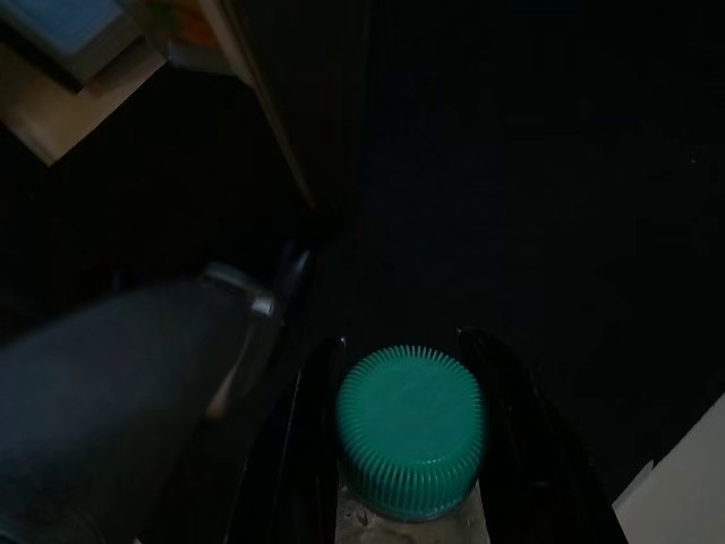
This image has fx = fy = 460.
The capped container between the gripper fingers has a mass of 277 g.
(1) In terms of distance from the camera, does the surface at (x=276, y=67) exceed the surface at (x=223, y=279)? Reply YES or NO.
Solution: NO
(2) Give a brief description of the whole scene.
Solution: A green cap on a clear container sits between dark gripper fingers at the bottom of a dim view. A blurry grey shape extends in from the left, and much of the background is nearly black. Some lighter surfaces show at the upper left and lower right.
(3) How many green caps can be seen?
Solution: Just one
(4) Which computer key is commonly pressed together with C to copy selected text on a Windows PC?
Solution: The Ctrl key
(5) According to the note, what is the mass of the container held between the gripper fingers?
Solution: The container has a mass of 277 g.
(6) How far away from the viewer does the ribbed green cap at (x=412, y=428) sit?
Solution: The depth is 7.6 cm.
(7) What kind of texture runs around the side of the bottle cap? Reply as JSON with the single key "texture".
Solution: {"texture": "vertical ridges"}
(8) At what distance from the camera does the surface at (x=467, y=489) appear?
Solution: The camera is 7.5 cm from the surface at (x=467, y=489).
